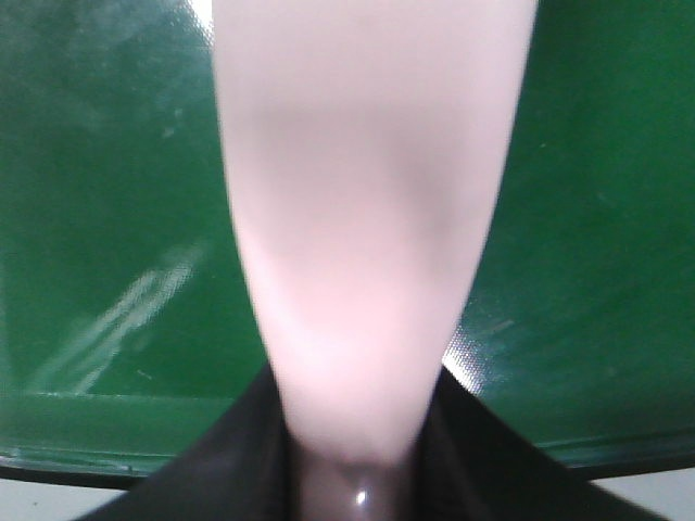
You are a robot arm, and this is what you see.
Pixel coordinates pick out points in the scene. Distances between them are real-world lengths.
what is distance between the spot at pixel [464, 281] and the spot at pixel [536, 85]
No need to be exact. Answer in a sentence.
The segment joining the spot at pixel [464, 281] and the spot at pixel [536, 85] has a length of 87 millimeters.
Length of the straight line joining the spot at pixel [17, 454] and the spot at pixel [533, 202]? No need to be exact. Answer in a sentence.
distance from the spot at pixel [17, 454] to the spot at pixel [533, 202] is roughly 215 millimeters
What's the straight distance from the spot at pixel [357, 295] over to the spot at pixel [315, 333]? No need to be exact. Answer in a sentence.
The vector from the spot at pixel [357, 295] to the spot at pixel [315, 333] has a length of 9 millimeters.
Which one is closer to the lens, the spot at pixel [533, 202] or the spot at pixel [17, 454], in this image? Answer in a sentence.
Between the spot at pixel [533, 202] and the spot at pixel [17, 454], the one closer to the camera is the spot at pixel [533, 202].
